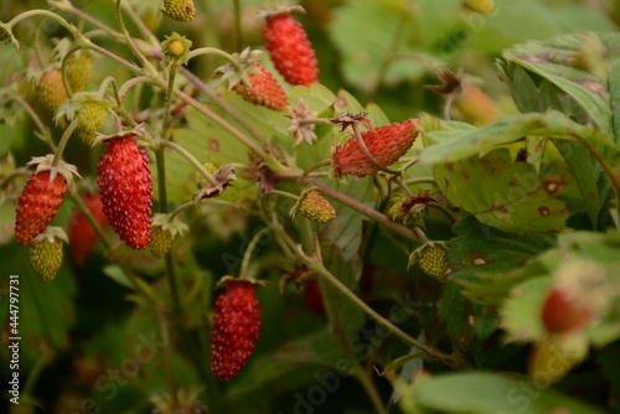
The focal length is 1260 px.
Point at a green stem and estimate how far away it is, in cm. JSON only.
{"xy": [376, 315], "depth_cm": 21.5}
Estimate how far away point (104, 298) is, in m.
0.321
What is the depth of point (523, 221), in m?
0.206
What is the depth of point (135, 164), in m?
0.215
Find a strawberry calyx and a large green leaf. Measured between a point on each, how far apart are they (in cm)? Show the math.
Strawberry calyx: at (55, 169), depth: about 22.1 cm
Large green leaf: at (504, 192), depth: about 20.7 cm
Gap in the image plane: about 7.6 cm
Depth gap = 22.1 - 20.7 = 1.4 cm
Straight-line distance = sqrt(gap in the image plane^2 + depth gap^2) = sqrt(7.6^2 + 1.4^2) = 7.7 cm
